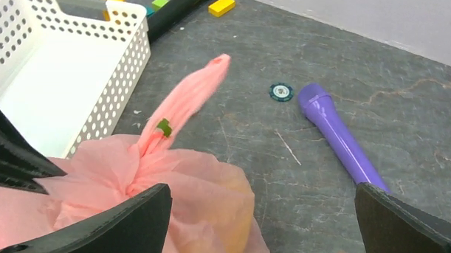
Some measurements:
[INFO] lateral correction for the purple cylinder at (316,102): right
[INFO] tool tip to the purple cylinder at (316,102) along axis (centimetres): 26.7
